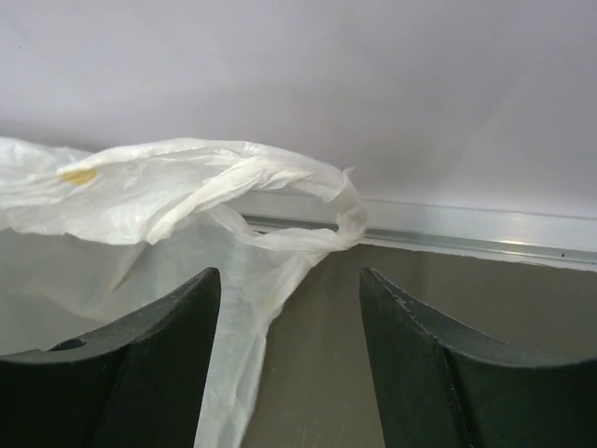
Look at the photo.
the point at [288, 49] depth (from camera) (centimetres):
16.0
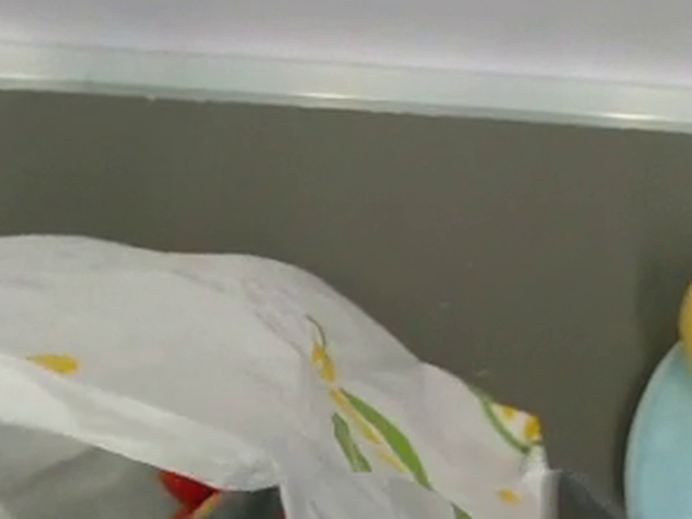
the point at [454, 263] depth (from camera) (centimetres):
47.9
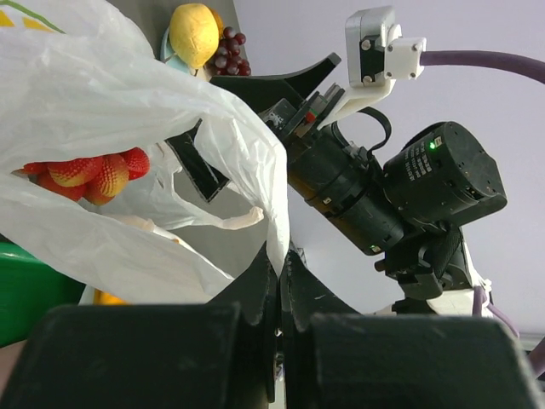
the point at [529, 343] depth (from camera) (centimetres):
84.8
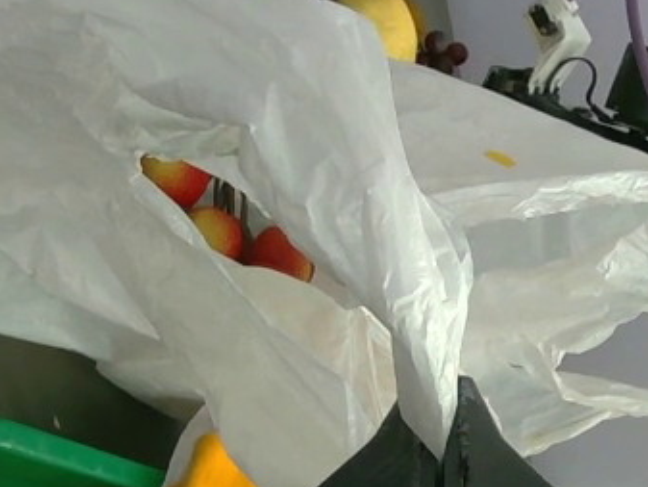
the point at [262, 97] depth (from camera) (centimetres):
14.1
